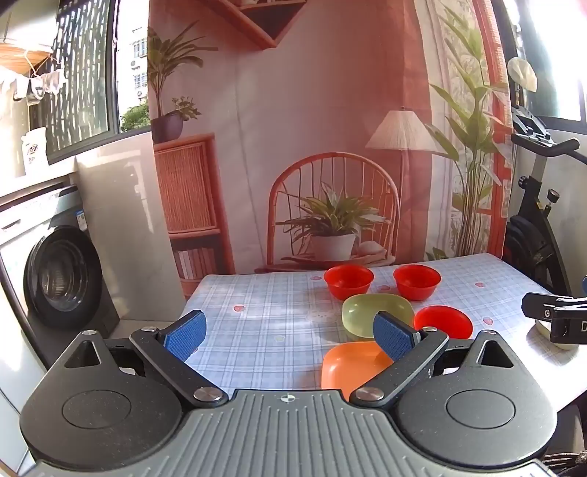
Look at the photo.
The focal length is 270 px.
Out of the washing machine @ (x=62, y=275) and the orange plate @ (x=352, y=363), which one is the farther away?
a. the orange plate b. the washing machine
b.
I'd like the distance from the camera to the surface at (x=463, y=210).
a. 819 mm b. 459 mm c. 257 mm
a.
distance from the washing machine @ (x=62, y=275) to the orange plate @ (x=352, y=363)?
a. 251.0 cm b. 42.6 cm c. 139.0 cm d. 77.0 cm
c.
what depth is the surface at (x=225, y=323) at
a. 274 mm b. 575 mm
b.
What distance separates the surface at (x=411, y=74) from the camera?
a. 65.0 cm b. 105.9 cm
a.
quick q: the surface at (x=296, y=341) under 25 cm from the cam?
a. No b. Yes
a.
